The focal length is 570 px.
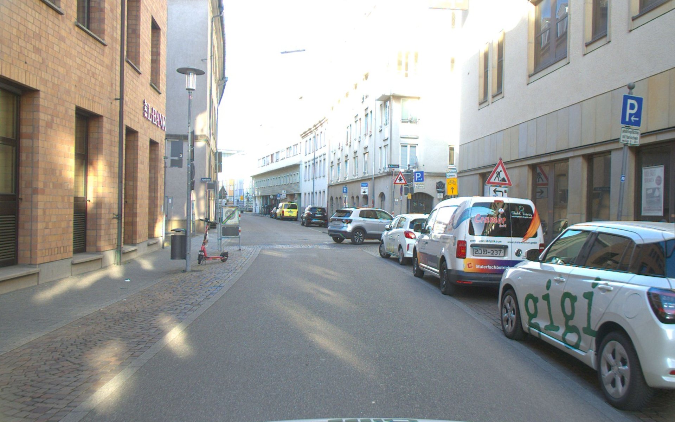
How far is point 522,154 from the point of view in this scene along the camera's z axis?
16268mm

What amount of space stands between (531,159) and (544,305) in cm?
1004

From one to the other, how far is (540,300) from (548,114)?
9.45 metres

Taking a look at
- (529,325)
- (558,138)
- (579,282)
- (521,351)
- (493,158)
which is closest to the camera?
(579,282)

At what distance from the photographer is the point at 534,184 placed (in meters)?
16.1

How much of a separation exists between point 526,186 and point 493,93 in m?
3.87

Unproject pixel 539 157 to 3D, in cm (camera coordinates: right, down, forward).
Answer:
(522, -127, 1508)

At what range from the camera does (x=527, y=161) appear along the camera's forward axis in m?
16.0

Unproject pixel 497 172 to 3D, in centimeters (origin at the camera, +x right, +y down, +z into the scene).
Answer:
(450, -96, 1648)

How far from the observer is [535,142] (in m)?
15.4

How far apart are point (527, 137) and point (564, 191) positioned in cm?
193

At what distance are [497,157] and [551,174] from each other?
6.89 ft

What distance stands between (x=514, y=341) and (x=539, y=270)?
941 mm

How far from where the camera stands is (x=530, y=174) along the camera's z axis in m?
16.0

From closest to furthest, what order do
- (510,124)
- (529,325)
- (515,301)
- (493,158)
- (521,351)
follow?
(521,351) < (529,325) < (515,301) < (510,124) < (493,158)

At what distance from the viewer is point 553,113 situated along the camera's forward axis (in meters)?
14.3

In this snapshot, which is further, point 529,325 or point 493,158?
point 493,158

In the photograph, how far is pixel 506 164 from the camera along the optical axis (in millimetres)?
16483

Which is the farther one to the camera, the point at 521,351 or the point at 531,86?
the point at 531,86

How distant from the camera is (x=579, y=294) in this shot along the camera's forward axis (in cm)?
543

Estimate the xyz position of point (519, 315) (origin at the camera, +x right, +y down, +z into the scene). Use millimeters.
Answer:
(2182, 1278, 7033)

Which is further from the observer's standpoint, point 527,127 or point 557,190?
point 527,127

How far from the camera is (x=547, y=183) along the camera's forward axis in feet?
54.3
